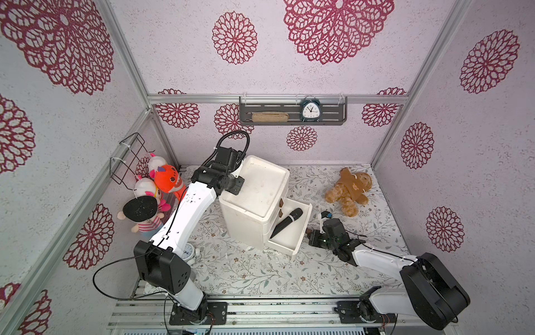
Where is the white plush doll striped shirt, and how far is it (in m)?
(143, 186), 0.870 m
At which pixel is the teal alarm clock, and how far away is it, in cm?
(311, 109), 91.5 cm
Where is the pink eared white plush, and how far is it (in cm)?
(155, 162), 96.7 cm
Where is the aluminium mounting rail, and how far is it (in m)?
(122, 314), 0.766 m
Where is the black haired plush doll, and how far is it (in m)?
(142, 210), 0.780 m
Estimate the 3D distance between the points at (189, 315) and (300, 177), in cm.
82.5
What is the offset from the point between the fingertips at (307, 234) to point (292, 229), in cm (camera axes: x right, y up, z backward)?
-6.0, 1.1, -6.5
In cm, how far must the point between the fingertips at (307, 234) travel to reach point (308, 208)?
12.3
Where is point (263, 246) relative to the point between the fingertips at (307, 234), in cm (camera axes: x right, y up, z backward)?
-19.6, -5.2, 0.3
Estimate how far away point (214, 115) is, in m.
1.03
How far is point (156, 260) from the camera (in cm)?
48.1
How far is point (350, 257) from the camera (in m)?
0.65
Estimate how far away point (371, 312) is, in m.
0.66
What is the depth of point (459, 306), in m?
0.43
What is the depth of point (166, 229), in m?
0.46
